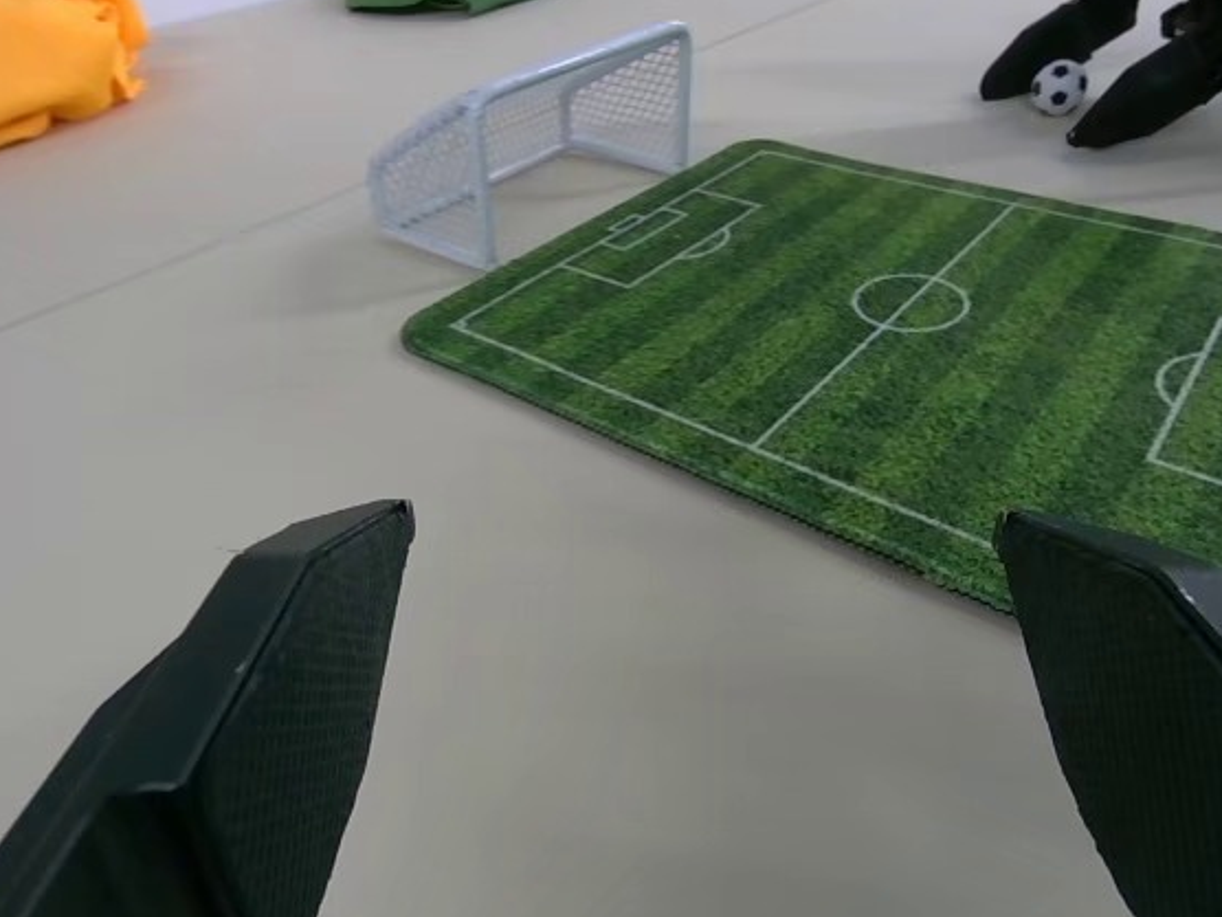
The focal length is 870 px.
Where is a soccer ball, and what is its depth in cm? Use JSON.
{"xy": [1062, 84], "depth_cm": 36.8}
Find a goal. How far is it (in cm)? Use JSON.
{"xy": [552, 122], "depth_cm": 37.0}
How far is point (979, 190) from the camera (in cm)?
31.1
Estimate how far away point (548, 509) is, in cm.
19.7
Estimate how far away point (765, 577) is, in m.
0.175
